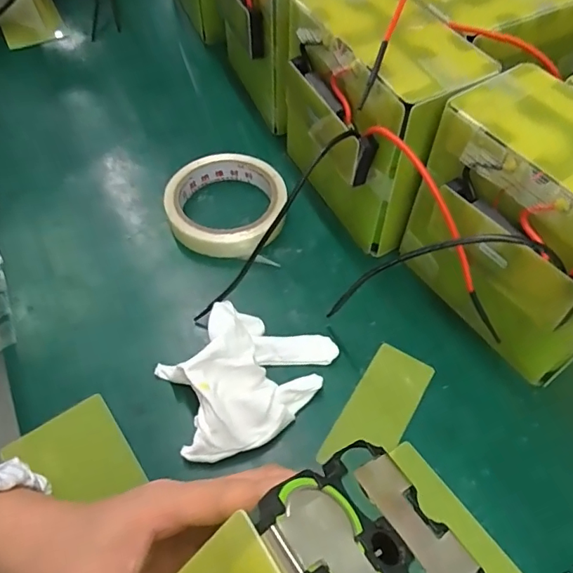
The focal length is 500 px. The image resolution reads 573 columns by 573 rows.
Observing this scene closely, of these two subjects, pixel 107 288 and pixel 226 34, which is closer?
pixel 107 288

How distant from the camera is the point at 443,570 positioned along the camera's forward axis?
6.67 inches

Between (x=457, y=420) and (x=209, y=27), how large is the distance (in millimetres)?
463

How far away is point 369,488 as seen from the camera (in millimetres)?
183

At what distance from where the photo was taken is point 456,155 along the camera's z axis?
29.4cm

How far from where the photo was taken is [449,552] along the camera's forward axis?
6.98 inches

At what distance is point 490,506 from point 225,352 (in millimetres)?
184

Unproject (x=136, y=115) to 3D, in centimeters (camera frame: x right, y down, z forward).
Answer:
(-15.9, -18.1, 53.3)

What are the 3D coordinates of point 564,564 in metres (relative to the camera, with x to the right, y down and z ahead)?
(0.156, 0.156, 0.280)

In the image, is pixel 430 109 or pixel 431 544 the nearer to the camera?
pixel 431 544

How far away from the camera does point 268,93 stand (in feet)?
1.518

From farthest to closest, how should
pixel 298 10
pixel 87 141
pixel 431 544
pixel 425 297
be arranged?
pixel 87 141
pixel 425 297
pixel 298 10
pixel 431 544

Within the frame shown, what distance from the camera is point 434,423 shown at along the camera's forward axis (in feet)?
1.073

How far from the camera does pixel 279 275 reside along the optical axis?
1.288 ft

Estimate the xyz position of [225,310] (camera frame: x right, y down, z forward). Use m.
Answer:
(-0.042, 0.016, 0.341)

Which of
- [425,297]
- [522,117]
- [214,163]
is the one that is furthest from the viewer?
[214,163]

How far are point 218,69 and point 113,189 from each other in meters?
0.199

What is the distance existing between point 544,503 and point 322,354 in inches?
6.37

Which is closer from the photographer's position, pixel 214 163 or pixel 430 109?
pixel 430 109

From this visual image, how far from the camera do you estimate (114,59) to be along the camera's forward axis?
57.9cm

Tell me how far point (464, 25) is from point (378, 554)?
31.6 centimetres

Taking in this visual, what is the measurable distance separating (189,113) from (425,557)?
1.546ft

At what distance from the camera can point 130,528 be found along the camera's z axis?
0.205 metres
